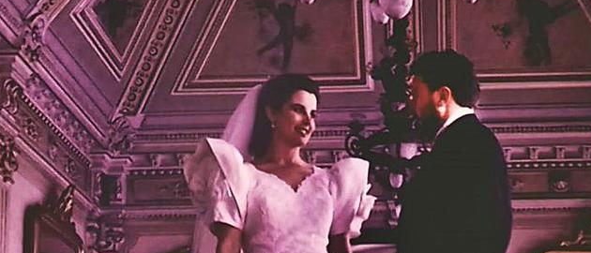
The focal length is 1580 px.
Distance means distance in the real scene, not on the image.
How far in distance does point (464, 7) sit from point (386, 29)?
698mm

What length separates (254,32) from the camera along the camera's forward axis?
1376cm

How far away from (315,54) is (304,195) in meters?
8.59

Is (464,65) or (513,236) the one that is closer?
(464,65)

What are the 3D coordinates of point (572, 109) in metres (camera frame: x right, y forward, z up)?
(2.45, 13.92, 0.15)

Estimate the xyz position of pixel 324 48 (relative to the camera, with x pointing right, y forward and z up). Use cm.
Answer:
(25, 1388, 69)

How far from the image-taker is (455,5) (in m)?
13.5

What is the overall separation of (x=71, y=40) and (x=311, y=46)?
7.96 feet

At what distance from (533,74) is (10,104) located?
4.91 metres

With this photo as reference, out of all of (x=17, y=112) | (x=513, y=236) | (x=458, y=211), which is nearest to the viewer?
(x=458, y=211)

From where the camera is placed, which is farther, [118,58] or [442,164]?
[118,58]

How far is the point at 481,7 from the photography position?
13495 mm

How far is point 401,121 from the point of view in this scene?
343 inches

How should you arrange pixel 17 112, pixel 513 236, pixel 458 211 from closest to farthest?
1. pixel 458 211
2. pixel 17 112
3. pixel 513 236

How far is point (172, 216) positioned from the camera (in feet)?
46.5

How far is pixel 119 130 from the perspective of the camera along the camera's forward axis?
46.0ft

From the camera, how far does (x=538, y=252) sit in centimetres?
1377

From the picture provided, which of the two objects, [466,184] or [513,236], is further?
[513,236]

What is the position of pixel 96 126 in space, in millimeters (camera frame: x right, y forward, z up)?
(-1711, 13560, 4)

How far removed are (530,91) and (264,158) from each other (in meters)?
8.66

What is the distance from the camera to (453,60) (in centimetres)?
508

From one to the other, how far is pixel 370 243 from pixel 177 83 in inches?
86.9

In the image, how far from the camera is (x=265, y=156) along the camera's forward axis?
18.3 feet
